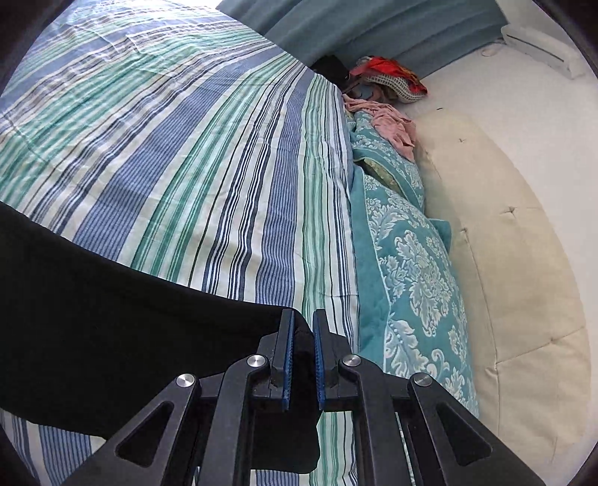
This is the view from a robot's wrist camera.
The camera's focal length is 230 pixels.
Depth reading at the point at <175, 307>? Roughly is fine. Say it as you would aloud.
One hundred fifty-five millimetres
Check whether the distance from the camera to the point at <458, 360> is below 600 millimetres.
Yes
Find the bed cover and give the pixel.
<186, 149>
